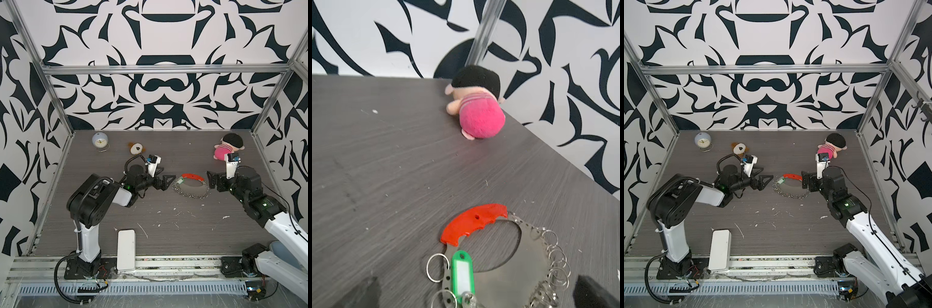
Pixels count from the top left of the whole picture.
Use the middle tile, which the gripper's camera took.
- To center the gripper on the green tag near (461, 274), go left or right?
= left
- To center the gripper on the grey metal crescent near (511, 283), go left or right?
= right
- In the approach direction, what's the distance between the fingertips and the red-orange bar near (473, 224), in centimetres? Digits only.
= 14.0
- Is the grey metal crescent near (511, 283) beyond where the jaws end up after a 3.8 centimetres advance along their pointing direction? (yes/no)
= yes
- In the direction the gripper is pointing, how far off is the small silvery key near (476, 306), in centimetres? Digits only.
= 5.8
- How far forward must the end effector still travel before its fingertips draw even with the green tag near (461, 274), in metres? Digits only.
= 0.076
